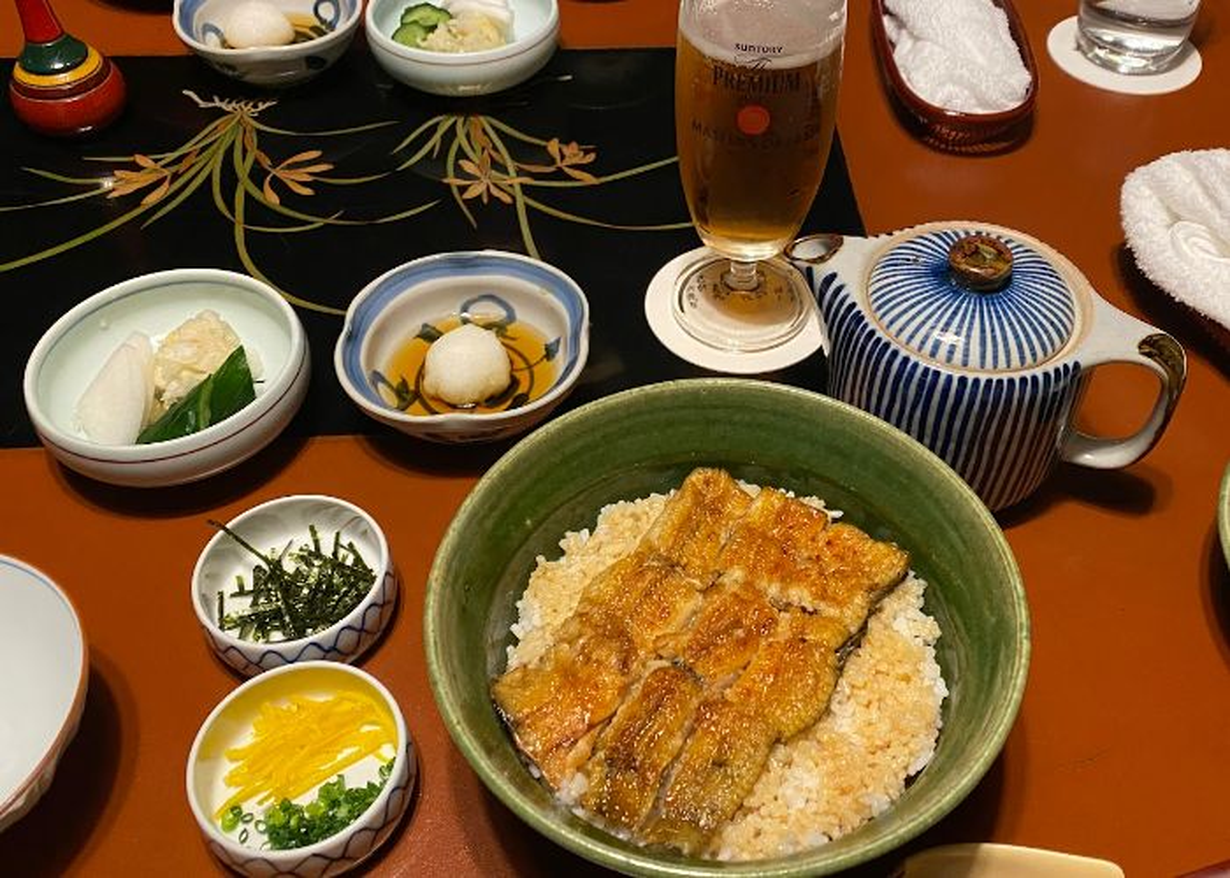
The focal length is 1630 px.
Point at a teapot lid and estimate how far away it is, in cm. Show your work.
Location: (972, 299)
Endpoints: (870, 278), (1076, 320)
Apparent size = √((1076 - 870)² + (320 - 278)²) = 210 px
Real size ≈ 7.7 cm
Distance from the camera = focal length · real size / apparent size = 1630 · 7.7 / 210 = 59.8 cm
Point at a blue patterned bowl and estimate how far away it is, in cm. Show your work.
Location: (440, 309)
Endpoints: (334, 359), (587, 323)
Apparent size = √((587 - 334)² + (359 - 323)²) = 256 px
Real size ≈ 11.1 cm
Distance from the camera = focal length · real size / apparent size = 1630 · 11.1 / 256 = 70.7 cm
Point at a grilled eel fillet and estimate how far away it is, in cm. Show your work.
Location: (705, 664)
Endpoints: (582, 798), (853, 527)
Apparent size = √((853 - 582)² + (798 - 527)²) = 383 px
Real size ≈ 12.9 cm
Distance from the camera = focal length · real size / apparent size = 1630 · 12.9 / 383 = 54.9 cm
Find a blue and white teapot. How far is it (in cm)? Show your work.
Location: (981, 350)
Endpoints: (788, 255), (1164, 427)
Apparent size = √((1164 - 788)² + (427 - 255)²) = 413 px
Real size ≈ 15.3 cm
Distance from the camera = focal length · real size / apparent size = 1630 · 15.3 / 413 = 60.4 cm
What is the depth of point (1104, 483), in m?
0.66
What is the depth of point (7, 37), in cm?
93.1
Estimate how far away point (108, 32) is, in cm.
92.4
